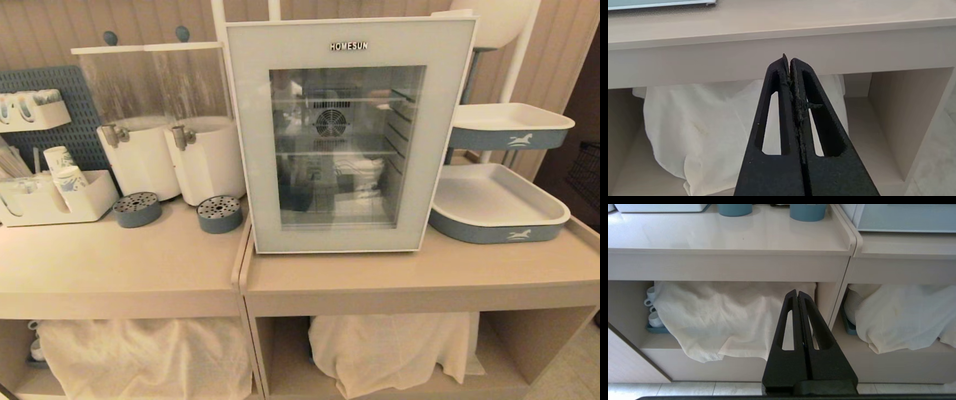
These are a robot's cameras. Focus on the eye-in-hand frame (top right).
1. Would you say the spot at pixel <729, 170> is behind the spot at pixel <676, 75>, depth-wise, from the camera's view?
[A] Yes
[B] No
[A]
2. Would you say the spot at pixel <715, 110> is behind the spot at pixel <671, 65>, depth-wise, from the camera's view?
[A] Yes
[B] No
[A]
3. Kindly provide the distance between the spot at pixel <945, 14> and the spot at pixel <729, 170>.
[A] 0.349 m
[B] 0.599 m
[B]
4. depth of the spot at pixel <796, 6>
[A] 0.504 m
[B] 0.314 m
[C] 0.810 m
[A]
